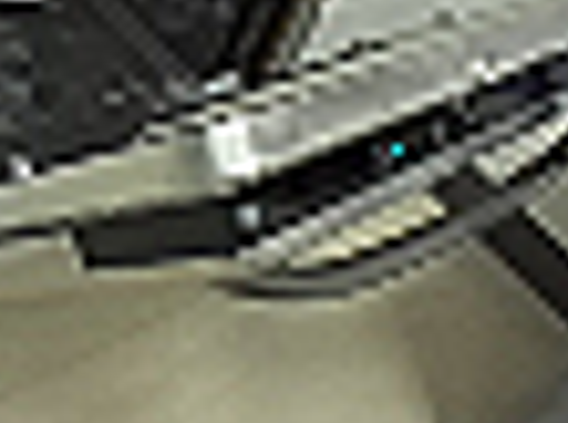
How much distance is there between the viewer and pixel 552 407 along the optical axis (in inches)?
44.31

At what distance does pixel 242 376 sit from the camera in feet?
4.33

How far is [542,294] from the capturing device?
5.491 ft

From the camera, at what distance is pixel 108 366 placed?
1.25 m

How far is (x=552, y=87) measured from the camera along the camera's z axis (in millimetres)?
674

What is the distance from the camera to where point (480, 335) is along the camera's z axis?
1562 millimetres

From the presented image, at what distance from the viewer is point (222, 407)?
4.176 feet
